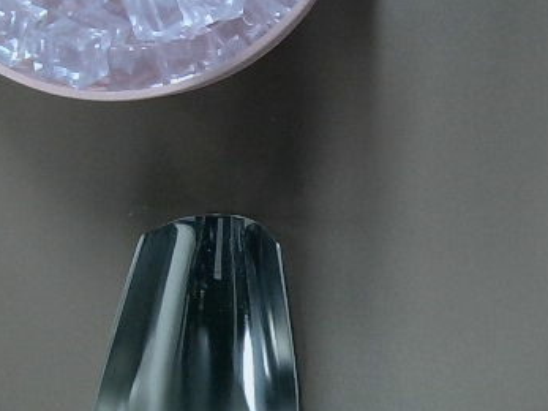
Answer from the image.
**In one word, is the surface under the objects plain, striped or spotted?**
Plain

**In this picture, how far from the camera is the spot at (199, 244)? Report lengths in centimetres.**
roughly 36.6 centimeters

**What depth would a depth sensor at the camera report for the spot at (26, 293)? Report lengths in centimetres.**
roughly 39.3 centimeters

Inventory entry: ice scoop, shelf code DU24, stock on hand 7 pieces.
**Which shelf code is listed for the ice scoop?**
The ice scoop is listed under shelf code DU24.

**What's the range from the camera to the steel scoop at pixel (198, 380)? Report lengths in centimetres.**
roughly 35.5 centimeters

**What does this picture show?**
A shiny metal scoop points towards a pale round container of clear, ice-like cubes on a plain grey-brown surface.

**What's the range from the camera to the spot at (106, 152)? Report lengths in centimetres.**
roughly 38.8 centimeters

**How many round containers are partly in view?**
Just one

